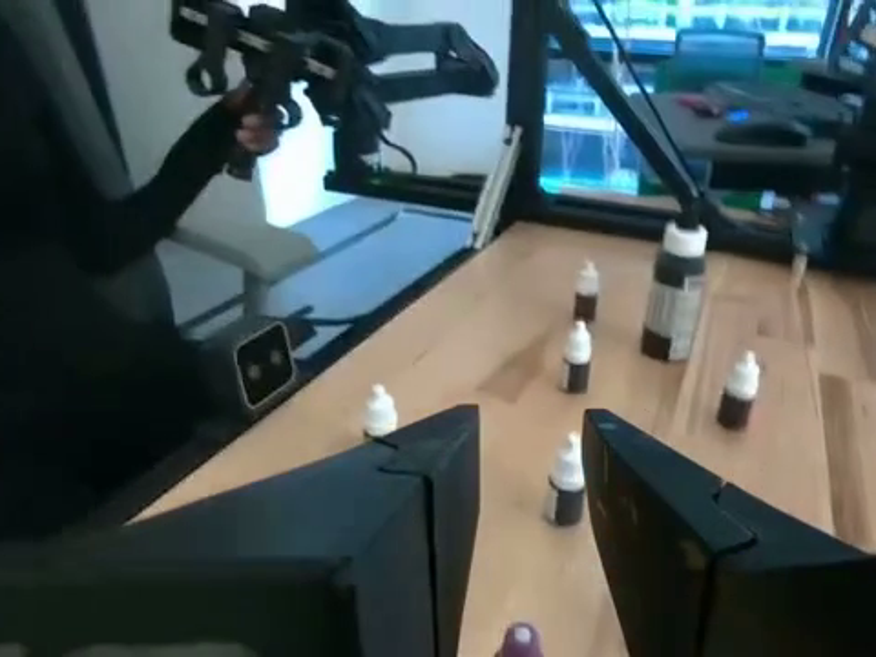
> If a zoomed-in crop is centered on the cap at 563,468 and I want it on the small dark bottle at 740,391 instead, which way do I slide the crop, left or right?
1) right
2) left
1)
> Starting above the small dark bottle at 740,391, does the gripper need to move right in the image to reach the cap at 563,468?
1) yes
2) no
2)
